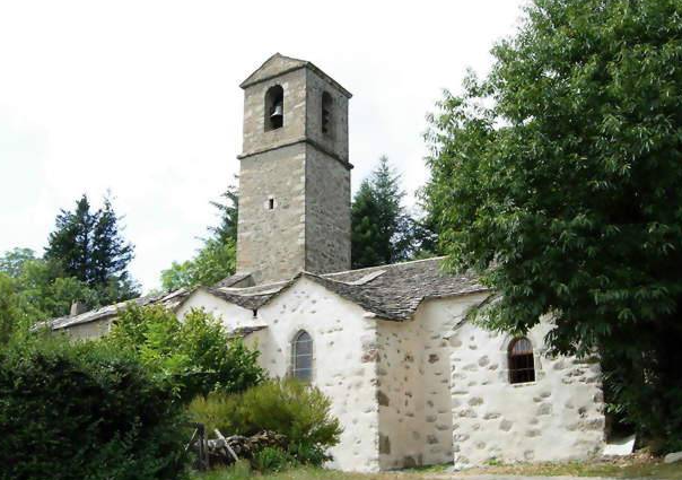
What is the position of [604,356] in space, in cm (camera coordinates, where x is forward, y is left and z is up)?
(1336, -502, -222)

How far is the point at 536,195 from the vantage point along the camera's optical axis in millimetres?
12733

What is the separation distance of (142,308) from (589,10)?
14162 millimetres

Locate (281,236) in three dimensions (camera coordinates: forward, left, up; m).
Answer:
(27.06, 2.29, 0.13)

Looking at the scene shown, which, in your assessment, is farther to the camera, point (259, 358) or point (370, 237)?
point (370, 237)

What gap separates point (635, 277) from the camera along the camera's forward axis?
11.8 m

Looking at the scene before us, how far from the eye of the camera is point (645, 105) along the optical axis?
11710mm

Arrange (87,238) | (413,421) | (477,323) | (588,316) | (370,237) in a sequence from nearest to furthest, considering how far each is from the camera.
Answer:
(588,316) < (477,323) < (413,421) < (370,237) < (87,238)

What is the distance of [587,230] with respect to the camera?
1231 centimetres

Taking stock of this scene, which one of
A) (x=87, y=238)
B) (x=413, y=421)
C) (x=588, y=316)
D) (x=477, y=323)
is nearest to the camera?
(x=588, y=316)

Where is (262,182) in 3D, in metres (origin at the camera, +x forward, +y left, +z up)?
(28.13, 3.14, 2.30)

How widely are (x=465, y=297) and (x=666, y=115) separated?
25.8 ft

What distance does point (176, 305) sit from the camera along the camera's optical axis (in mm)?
21692

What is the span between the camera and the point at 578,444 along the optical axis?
14.9 m

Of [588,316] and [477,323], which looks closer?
[588,316]

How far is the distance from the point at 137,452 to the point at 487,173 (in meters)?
7.95

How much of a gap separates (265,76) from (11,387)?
2295 cm

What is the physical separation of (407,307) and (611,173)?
795 centimetres

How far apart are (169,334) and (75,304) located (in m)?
20.3

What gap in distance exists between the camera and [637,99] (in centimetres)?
1182

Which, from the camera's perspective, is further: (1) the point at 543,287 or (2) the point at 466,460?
(2) the point at 466,460

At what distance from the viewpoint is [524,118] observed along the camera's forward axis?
13.0m

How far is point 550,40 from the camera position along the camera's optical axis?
522 inches
